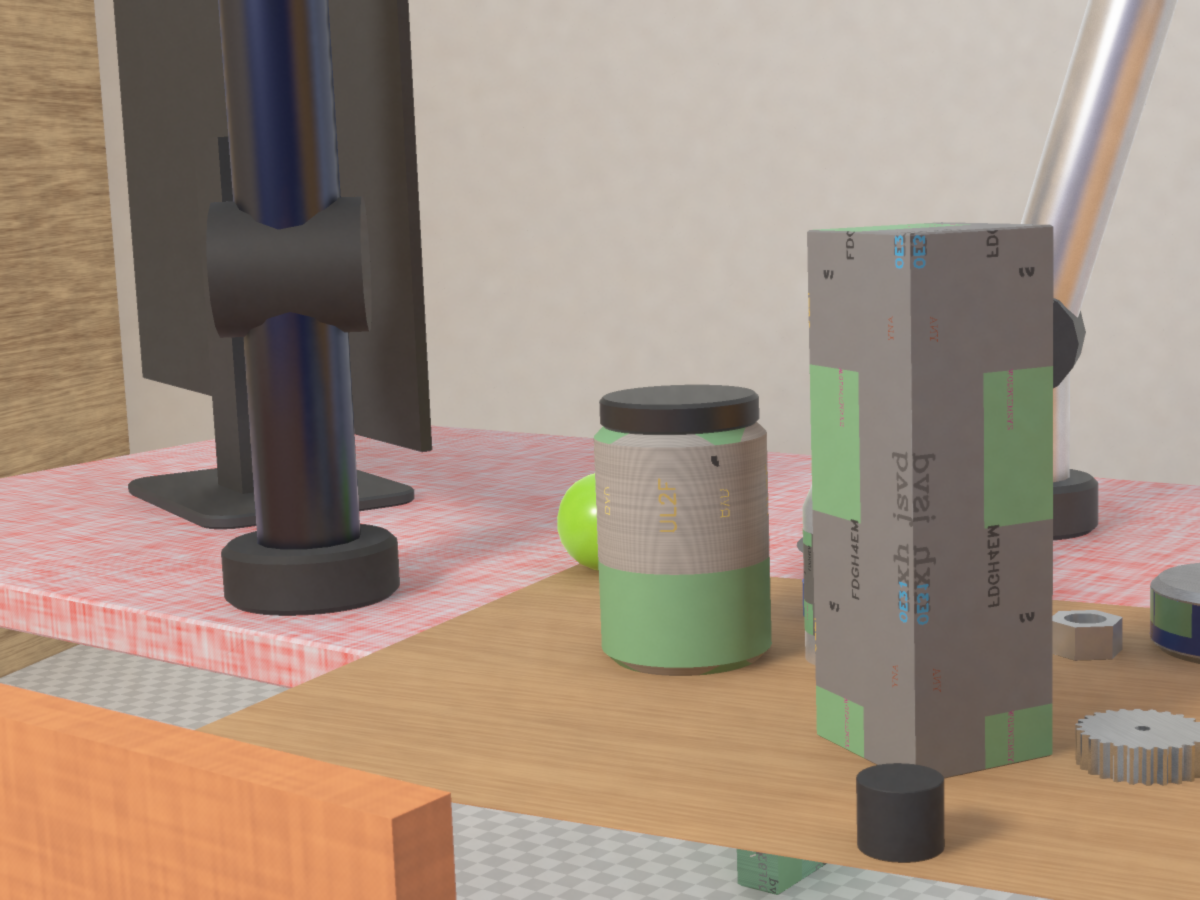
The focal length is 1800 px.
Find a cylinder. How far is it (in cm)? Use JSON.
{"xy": [900, 812], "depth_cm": 63.8}
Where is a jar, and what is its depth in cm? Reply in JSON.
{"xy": [683, 529], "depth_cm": 86.6}
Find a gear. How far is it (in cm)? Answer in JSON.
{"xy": [1139, 746], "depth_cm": 71.0}
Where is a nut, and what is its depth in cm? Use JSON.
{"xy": [1087, 635], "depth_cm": 88.2}
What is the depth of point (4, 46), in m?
3.75
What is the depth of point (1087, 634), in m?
0.88
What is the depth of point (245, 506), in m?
1.33
